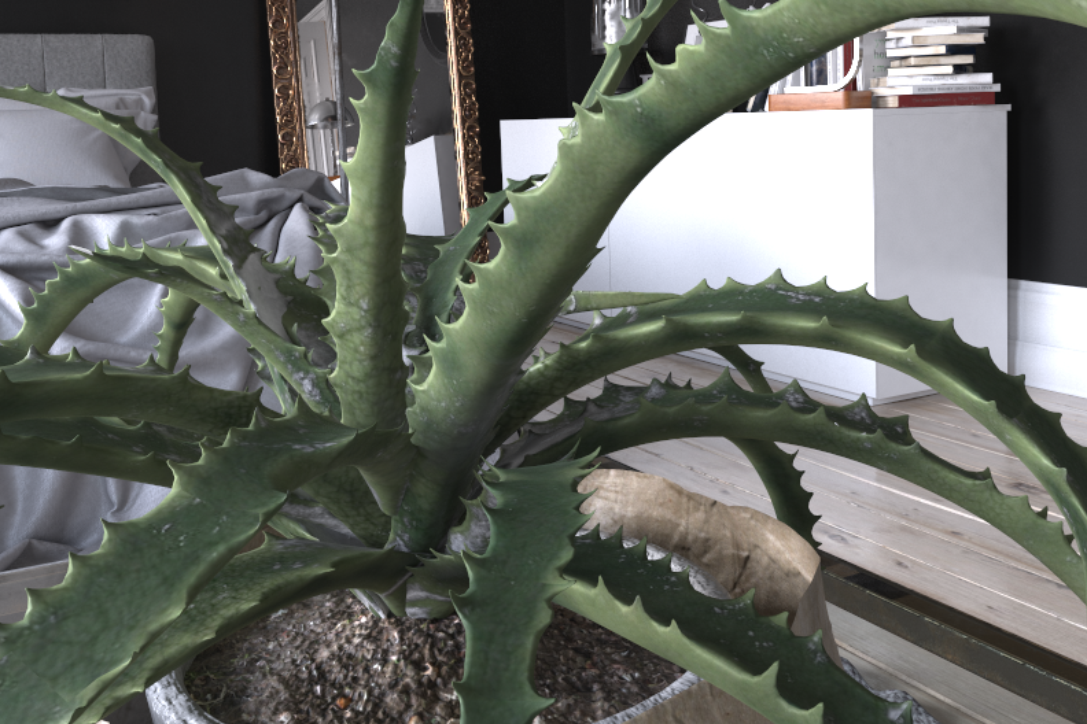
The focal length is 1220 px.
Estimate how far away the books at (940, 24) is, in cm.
377.4
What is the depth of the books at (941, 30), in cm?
379.0
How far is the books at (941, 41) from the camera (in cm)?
378.0
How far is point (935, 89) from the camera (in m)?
3.753
